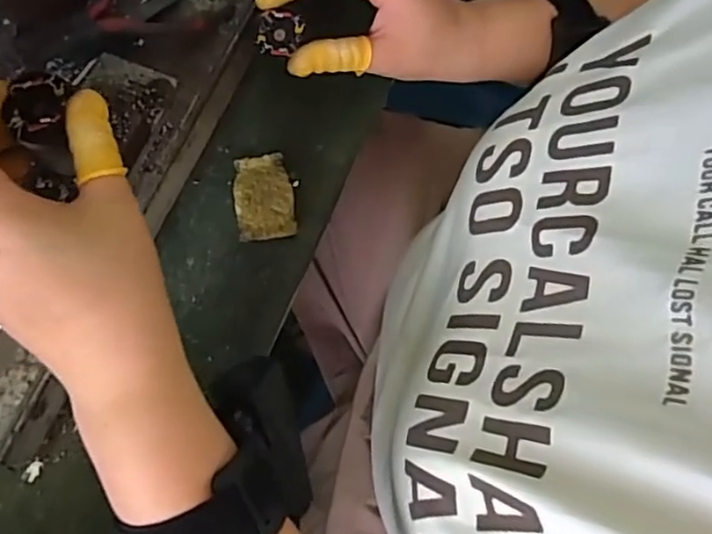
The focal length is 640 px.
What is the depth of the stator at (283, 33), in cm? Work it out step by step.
Edge pixels: (280, 8), (280, 58)
Real size ≈ 2.8 cm
Size in pixels = 58 - 8 = 50 px
Distance from the camera = focal length × real size / size in pixels = 640 × 2.8 / 50 = 35.8 cm
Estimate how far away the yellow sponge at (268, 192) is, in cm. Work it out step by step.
Edge pixels: (265, 154), (265, 241)
Real size ≈ 5.3 cm
Size in pixels = 241 - 154 = 87 px
Distance from the camera = focal length × real size / size in pixels = 640 × 5.3 / 87 = 39.0 cm
